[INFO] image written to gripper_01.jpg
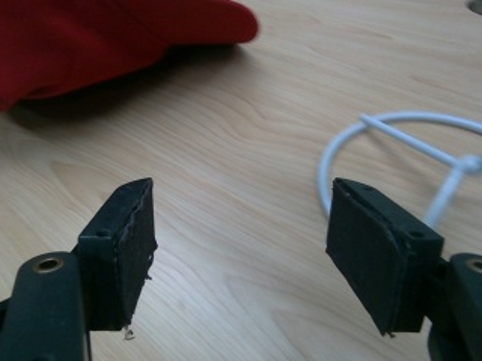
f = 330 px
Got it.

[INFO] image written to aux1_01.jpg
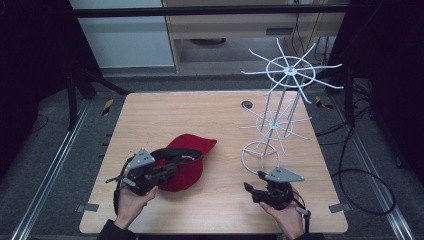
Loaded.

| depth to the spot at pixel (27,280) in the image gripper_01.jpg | 6 centimetres |
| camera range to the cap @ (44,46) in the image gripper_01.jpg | 20 centimetres |
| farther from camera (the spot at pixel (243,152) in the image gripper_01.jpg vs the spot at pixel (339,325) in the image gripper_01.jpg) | the spot at pixel (243,152) in the image gripper_01.jpg |
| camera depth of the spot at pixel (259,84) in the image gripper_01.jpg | 28 centimetres |
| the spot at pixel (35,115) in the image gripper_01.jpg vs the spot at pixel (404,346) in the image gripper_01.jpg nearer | the spot at pixel (404,346) in the image gripper_01.jpg |
